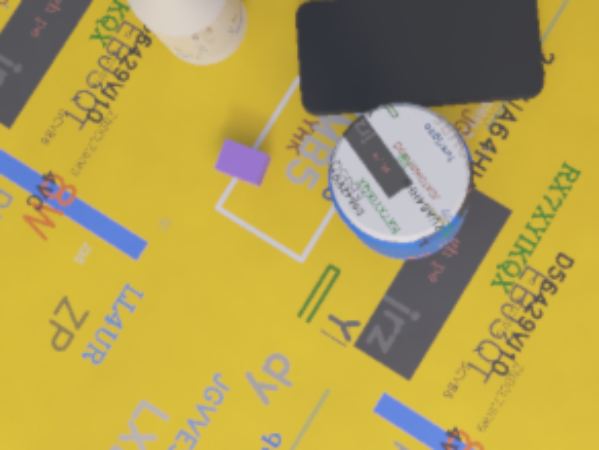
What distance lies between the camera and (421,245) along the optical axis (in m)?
0.57

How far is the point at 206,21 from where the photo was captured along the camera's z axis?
0.63 meters

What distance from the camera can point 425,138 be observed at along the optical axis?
55.9 centimetres

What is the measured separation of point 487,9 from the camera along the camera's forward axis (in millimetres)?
680

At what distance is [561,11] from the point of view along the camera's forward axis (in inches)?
26.91

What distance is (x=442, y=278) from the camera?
679 millimetres
